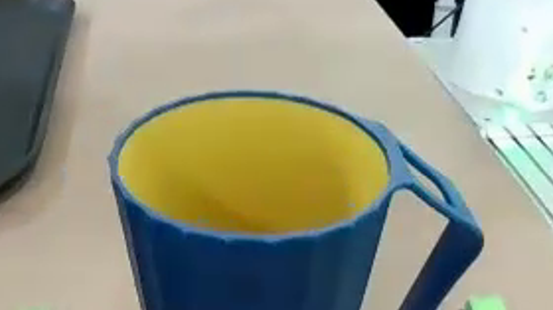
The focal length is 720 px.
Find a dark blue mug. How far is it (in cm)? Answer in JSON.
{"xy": [253, 196], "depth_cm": 23.9}
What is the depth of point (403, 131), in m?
0.452
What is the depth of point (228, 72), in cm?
52.2
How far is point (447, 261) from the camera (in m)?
0.215
